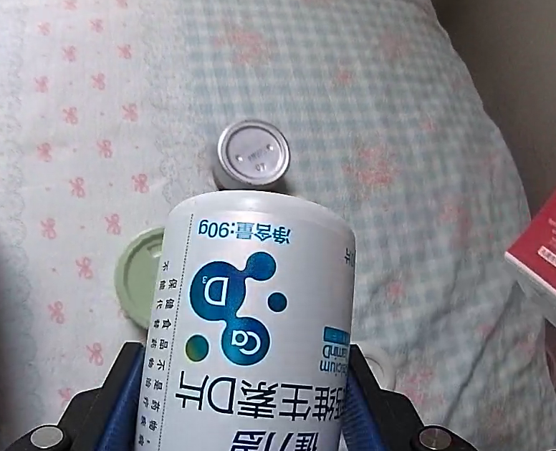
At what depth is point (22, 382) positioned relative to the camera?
25.0 centimetres

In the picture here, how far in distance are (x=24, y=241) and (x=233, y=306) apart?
0.845 ft

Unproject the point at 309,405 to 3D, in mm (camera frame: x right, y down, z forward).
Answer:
(7, 36, 84)

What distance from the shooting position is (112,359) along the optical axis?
27.6 centimetres

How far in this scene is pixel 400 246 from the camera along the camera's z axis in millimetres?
367

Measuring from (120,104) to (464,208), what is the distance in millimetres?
323

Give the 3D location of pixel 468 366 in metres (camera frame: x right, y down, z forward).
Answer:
(0.170, 0.122, 0.349)

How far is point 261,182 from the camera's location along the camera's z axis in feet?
1.01

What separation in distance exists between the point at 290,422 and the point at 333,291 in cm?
3.0

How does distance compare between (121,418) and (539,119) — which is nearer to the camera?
(121,418)

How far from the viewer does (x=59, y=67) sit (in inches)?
12.46

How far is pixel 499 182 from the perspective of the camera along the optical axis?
0.43 m

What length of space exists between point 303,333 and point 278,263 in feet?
0.05

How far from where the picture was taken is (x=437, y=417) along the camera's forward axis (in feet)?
1.07

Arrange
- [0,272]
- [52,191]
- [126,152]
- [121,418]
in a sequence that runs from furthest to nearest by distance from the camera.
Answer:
[126,152], [52,191], [0,272], [121,418]

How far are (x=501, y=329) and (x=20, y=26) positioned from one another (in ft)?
1.73

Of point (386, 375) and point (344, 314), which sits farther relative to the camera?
point (386, 375)

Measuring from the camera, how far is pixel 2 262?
269 mm

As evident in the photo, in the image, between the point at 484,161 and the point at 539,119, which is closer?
the point at 484,161

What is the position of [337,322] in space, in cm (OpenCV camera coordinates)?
(1.3, 2.1, 9.4)

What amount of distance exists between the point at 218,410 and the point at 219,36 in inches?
14.26

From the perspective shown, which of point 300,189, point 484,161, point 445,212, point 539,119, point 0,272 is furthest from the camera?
point 539,119

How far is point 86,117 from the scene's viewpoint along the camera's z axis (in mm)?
315
